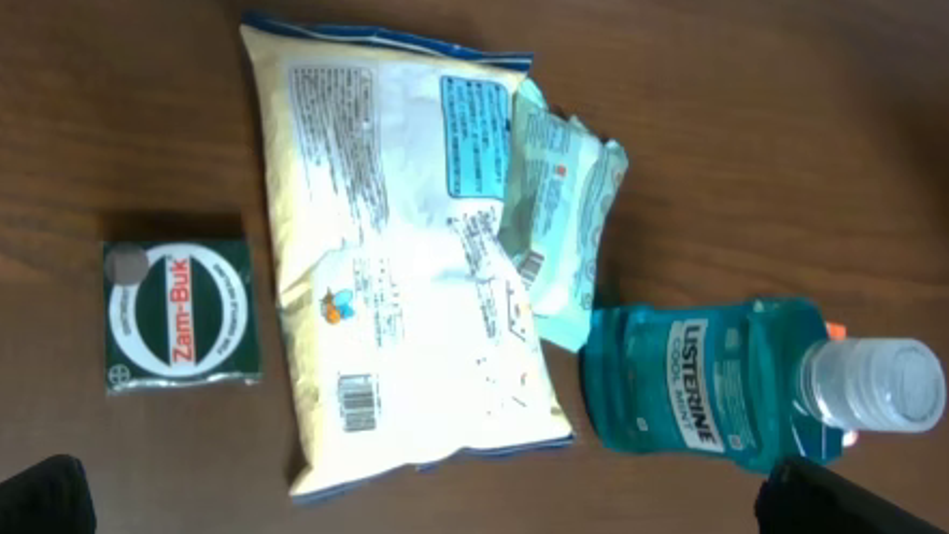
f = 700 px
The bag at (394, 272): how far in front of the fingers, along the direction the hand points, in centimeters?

about 20.0 centimeters

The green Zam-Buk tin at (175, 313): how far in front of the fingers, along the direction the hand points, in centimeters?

about 17.8 centimeters

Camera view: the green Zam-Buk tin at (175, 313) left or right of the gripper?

left

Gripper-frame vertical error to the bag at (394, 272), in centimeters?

down: 7.1 centimeters

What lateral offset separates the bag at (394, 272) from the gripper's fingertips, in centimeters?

left: 1.0 centimeters

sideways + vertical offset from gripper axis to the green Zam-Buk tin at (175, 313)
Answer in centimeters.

left: 10.1 centimeters, down: 7.9 centimeters

